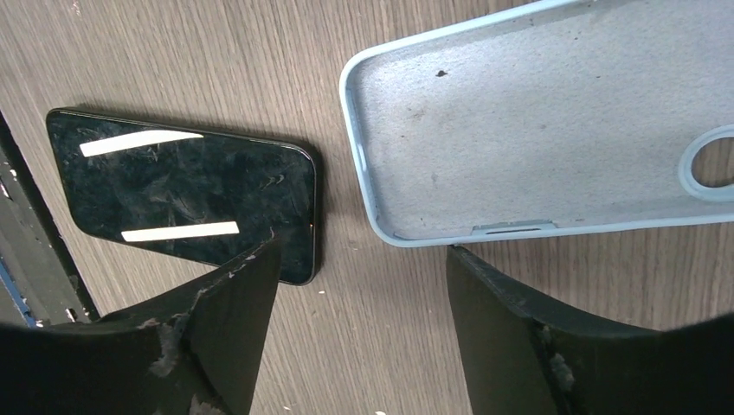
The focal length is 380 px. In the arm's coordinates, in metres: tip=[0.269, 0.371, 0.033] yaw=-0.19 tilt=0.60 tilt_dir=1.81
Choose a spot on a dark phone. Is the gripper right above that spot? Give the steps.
Dark phone: pixel (187, 194)
Spot straight below the gripper: (373, 233)
Offset right in the image: about -0.091 m
Offset up in the image: about 0.012 m
Image right, in the arm's axes = (cos(yaw), sin(yaw)) = (cos(-0.19), sin(-0.19)) = (0.982, -0.189)
Image up, in the arm's axes = (-sin(yaw), cos(yaw)) = (0.189, 0.982)
Move = offset right * image right + offset up * image up = -0.091 * (0.982, -0.189) + 0.012 * (0.189, 0.982) = (-0.087, 0.029) m
Target = tip + move = (0.269, 0.371) + (-0.087, 0.029) = (0.182, 0.400) m
Length of the move = sqrt((-0.087)^2 + 0.029^2) = 0.092 m
Lined up (within 0.02 m)? 0.092 >= 0.02, so no
